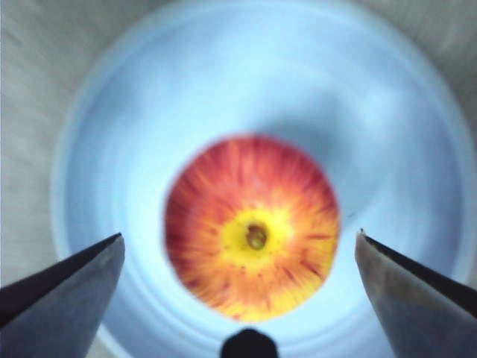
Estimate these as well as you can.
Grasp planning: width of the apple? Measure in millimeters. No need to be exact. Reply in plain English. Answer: Something like 63 millimetres.
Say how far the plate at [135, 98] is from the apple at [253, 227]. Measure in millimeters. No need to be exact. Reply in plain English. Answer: ~116 millimetres
